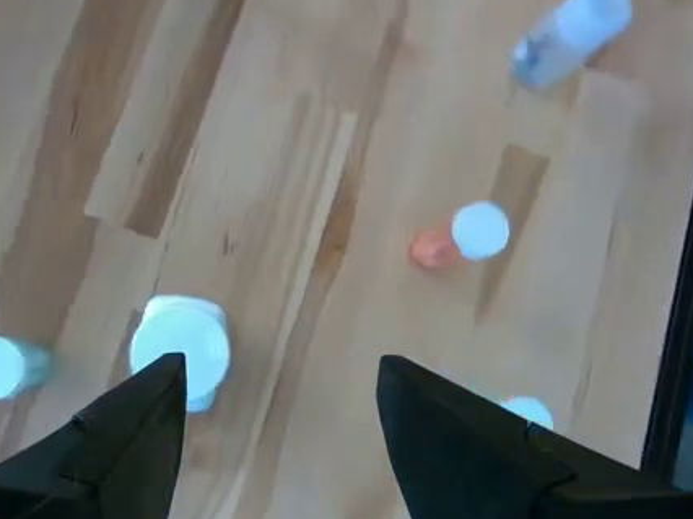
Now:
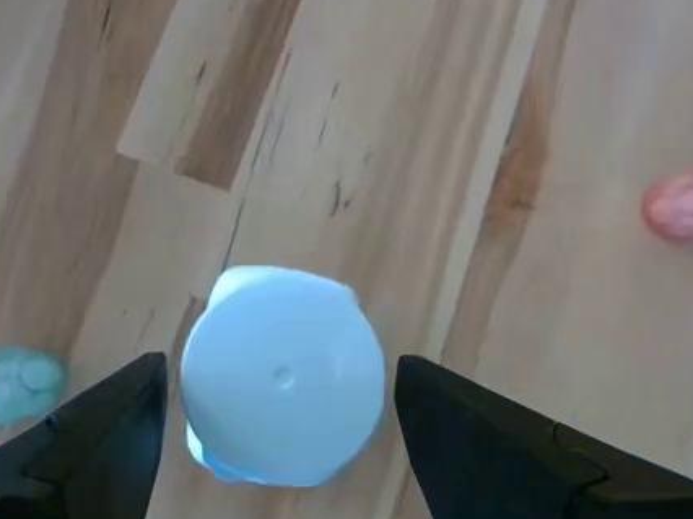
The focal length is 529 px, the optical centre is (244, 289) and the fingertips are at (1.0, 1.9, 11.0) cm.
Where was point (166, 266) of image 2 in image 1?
[117, 289]
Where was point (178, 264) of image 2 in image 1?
[124, 288]
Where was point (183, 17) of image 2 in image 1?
[128, 119]
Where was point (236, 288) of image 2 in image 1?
[156, 313]
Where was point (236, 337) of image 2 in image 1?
[156, 343]
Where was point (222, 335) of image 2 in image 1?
[149, 342]
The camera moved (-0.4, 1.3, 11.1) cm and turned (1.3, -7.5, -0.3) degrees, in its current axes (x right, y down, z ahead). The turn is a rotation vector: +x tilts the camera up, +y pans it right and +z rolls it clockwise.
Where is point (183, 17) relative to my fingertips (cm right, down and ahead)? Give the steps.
Same point in image 1: (128, 119)
Lens distortion: small
With the camera's turn undone = (128, 119) rotated by (-1.3, 7.5, 0.3) degrees = (200, 135)
Shift in y = 135 − 17 = 118 px
Pixels from centre = 135 − 289 = -154 px
Depth = (focal length × move down − pixels from centre × move ahead) ÷ shift = (529 × 1.3 − (-154) × 11.1) ÷ 118 = (687.7 − (-1709.4)) ÷ 118 = 2397.1 ÷ 118 = 20.3 cm
Right of the camera ≈ -2.4 cm
Down from the camera ≈ -10.6 cm
From the fingertips = (right, down, depth) − fingertips = (-2.4, -10.6, 20.3) − (1.0, 1.9, 11.0) = (-3.4, -12.5, 9.3) cm
Between the fingers? no
